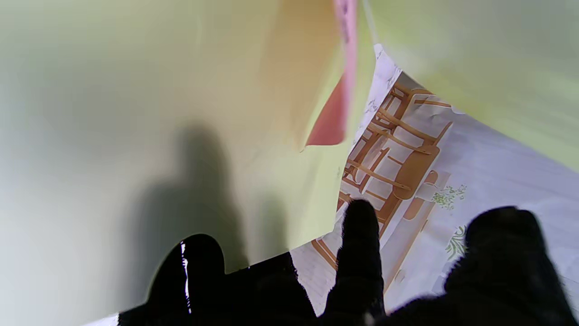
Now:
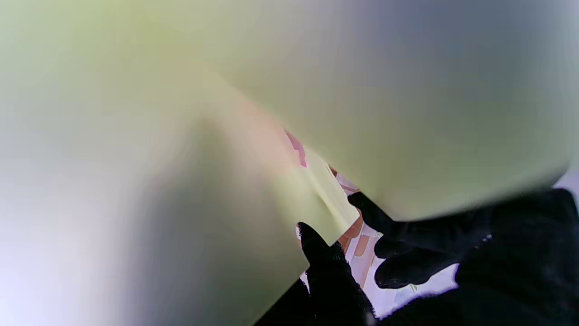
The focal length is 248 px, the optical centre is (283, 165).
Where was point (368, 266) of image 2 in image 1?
[417, 230]
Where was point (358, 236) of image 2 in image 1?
[410, 198]
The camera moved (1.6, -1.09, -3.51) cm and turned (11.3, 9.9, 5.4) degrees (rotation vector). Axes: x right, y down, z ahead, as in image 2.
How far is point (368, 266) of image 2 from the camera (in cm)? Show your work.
Same point in image 1: (417, 230)
Lens distortion: small
Without the rotation = (417, 230) rotated by (-11.3, -9.9, -5.4) degrees = (380, 267)
Shift in x = 380 - 368 = 12 px
Pixels from centre = 380 - 283 = 97 px
Depth = (focal length × move right - pixels from centre × move ahead) / shift = (248 × 1.6 - 97 × (-3.51)) / 12 = (396.8 - (-340.47)) / 12 = 737.27 / 12 = 61.4 cm
